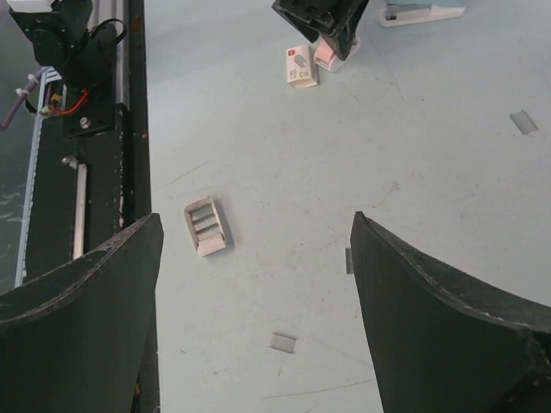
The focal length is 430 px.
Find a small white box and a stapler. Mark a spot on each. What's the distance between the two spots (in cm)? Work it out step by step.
Small white box: pixel (301, 72), depth ≈ 52.1 cm
Stapler: pixel (422, 0), depth ≈ 51.7 cm
Difference across the image ≈ 17.0 cm
Depth difference = 52.1 - 51.7 = 0.4 cm
Straight-line distance = sqrt(difference across the image^2 + depth difference^2) = sqrt(17.0^2 + 0.4^2) = 17.0 cm
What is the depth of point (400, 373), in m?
0.099
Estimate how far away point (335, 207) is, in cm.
44.9
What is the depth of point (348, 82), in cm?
52.3
